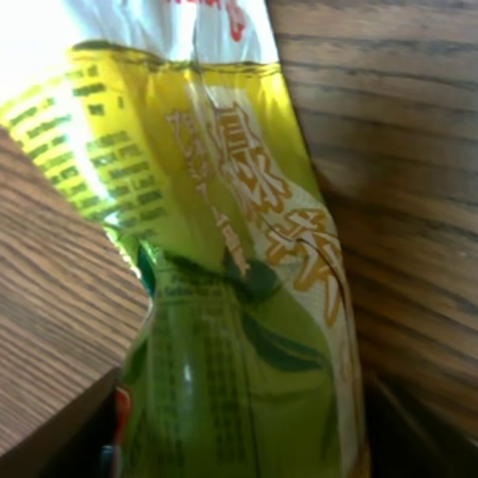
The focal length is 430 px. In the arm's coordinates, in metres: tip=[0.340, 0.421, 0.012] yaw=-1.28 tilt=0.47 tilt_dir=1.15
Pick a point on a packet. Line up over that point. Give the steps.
Packet: at (132, 88)
Going straight down, the gripper lands at: (246, 395)
Error right in the picture: about -0.014 m
Error up in the picture: about 0.063 m
Picture right, in the arm's axes = (cos(yaw), sin(yaw)) = (cos(-1.28), sin(-1.28)) = (0.287, -0.958)
Picture up, in the arm's axes = (-sin(yaw), cos(yaw)) = (0.958, 0.287)
Move = error right * picture right + error up * picture up = -0.014 * (0.287, -0.958) + 0.063 * (0.958, 0.287) = (0.056, 0.031) m
New position = tip + move = (0.340, 0.421) + (0.056, 0.031) = (0.396, 0.452) m
Distance to move = sqrt(0.056^2 + 0.031^2) = 0.064 m
Lined up already (within 0.02 m)? 0.064 >= 0.02, so no
